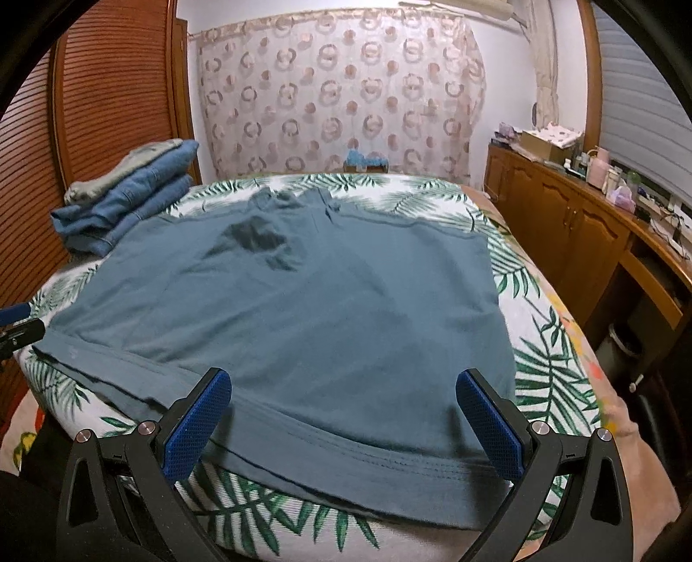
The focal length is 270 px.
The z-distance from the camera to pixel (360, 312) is 16.5 cm.
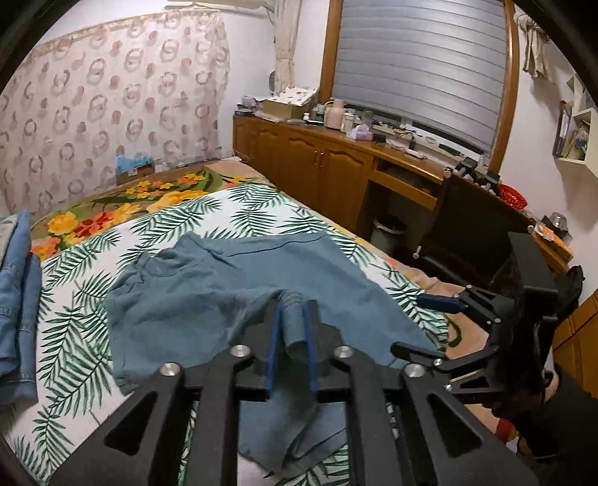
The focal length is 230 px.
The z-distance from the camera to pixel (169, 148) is 163.1 cm.
